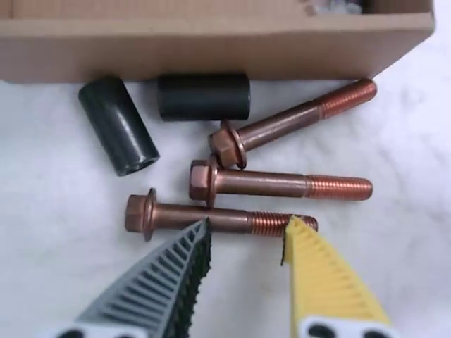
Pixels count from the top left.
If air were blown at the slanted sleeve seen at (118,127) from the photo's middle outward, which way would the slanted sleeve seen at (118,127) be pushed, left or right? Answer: left
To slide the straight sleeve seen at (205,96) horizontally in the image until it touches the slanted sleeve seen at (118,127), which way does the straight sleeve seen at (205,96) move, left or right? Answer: left
